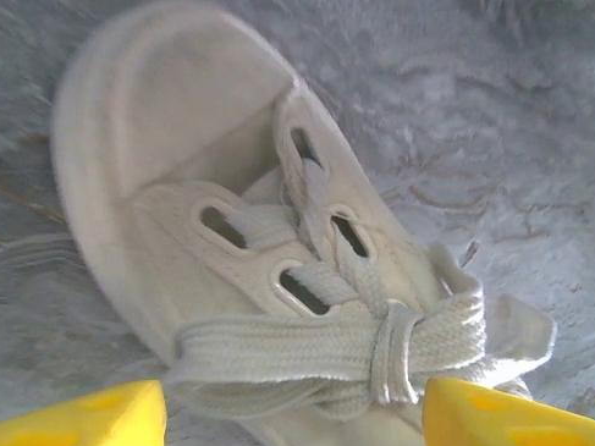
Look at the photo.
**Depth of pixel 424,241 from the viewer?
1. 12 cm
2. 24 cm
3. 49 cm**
2

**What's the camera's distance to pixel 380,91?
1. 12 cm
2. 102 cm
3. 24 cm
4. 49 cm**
3

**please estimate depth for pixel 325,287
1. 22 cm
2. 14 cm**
2

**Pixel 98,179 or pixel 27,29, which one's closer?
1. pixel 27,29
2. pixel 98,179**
2

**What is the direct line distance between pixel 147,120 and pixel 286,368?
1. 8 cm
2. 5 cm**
1

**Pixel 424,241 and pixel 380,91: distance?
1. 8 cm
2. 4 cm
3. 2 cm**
1

